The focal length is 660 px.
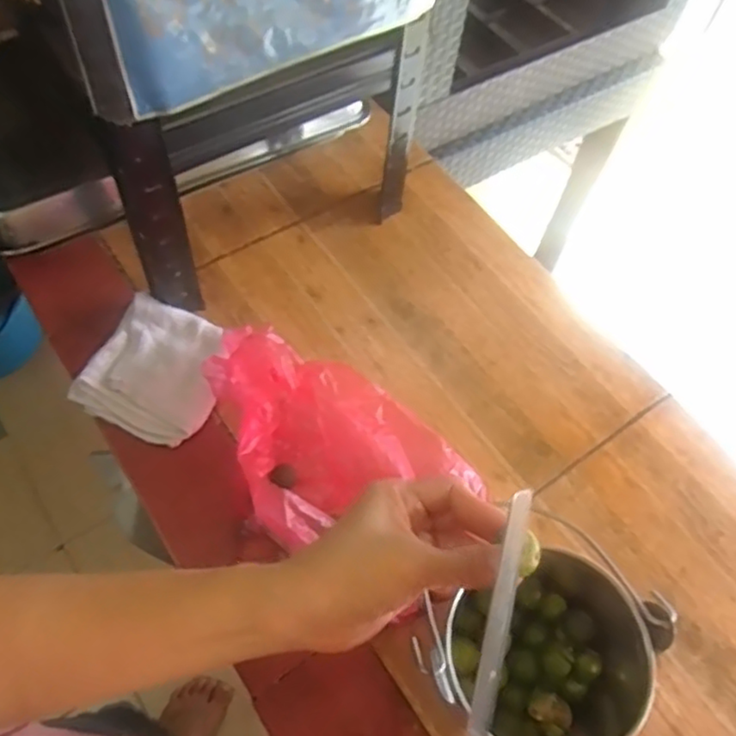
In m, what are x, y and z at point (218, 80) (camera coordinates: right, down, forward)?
(-0.111, -0.213, 0.487)

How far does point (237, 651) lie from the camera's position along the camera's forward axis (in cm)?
33.6

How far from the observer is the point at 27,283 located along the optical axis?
2.220 ft

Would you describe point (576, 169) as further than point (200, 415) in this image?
Yes

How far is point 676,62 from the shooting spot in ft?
5.40

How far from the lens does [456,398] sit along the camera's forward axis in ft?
2.19

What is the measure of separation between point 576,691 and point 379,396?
0.918ft

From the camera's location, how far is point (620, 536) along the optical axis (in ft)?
1.97

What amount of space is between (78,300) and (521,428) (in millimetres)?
482

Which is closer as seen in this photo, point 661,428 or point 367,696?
point 367,696

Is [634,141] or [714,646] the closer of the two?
[714,646]

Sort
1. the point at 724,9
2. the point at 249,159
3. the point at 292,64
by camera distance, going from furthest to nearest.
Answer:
the point at 724,9, the point at 249,159, the point at 292,64

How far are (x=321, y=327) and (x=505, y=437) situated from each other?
0.726ft

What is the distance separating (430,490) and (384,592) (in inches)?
2.64

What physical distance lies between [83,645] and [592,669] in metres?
0.35

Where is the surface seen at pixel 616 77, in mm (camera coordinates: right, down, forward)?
(419, -490, 1109)

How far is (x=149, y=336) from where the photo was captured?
0.65 m

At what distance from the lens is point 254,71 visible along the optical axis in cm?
49.8

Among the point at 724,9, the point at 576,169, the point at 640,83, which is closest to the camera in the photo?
the point at 640,83

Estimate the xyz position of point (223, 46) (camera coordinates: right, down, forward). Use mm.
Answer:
(-104, -230, 469)

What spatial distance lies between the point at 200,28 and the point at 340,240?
0.34m

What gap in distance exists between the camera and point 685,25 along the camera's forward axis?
5.195ft

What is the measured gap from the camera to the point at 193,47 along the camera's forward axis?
453 mm
